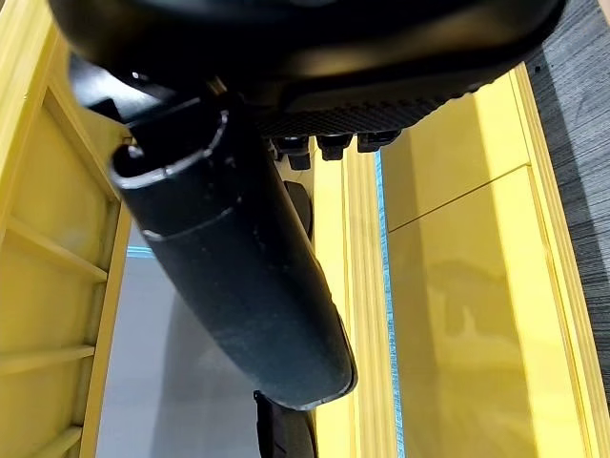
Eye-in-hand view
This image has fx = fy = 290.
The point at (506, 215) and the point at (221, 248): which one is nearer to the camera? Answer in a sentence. In the depth comparison of the point at (506, 215) and the point at (221, 248), the closer one is the point at (221, 248).
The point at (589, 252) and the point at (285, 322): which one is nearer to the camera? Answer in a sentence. In the depth comparison of the point at (589, 252) and the point at (285, 322), the closer one is the point at (285, 322).
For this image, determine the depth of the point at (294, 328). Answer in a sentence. The distance between the lens and the point at (294, 328) is 7.3 cm.
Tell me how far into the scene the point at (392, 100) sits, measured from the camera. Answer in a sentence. The distance between the lens and the point at (392, 100) is 6.4 cm.
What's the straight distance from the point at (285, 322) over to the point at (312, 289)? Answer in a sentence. The estimated distance from the point at (312, 289) to the point at (285, 322) is 1.1 cm.
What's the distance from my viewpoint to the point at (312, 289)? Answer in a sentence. From the lens, the point at (312, 289) is about 7.5 cm away.
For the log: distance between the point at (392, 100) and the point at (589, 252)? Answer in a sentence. Measured point to point, the point at (392, 100) and the point at (589, 252) are 79.2 cm apart.
